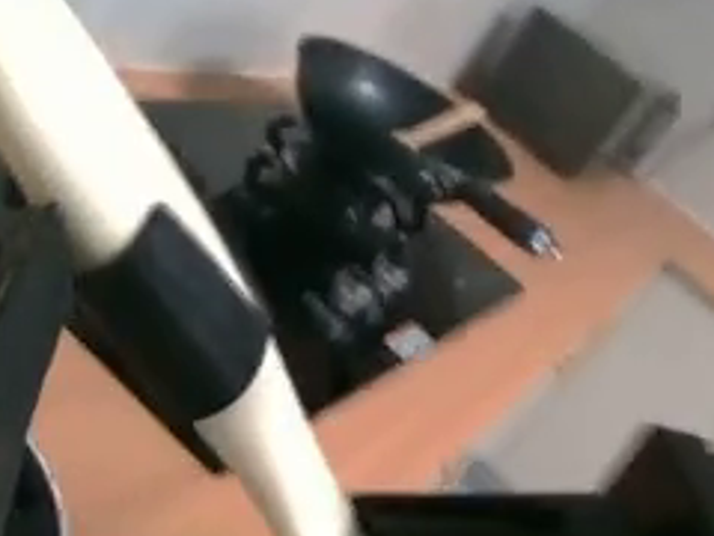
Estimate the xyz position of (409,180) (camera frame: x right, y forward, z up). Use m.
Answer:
(0.046, 0.872, 0.077)

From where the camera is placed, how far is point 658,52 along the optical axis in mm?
1709

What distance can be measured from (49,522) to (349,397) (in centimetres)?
48.5

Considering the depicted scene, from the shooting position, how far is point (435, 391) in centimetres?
81.4

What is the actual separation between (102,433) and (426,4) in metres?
0.915

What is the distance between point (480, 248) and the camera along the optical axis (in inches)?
43.22

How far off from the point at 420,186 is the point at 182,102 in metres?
0.287

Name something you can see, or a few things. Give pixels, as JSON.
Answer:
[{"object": "handle", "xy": [31, 46]}]

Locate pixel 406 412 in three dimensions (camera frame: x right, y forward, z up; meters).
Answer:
(0.039, 0.772, -0.116)

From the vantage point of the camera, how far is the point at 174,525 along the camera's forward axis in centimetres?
58.2

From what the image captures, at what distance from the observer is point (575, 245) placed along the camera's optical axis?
130.5cm

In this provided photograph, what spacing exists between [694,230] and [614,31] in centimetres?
38.3

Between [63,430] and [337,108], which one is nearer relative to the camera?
[63,430]

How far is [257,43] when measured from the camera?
1133 millimetres

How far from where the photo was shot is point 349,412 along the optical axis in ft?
2.393

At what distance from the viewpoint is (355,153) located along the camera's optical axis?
879 mm
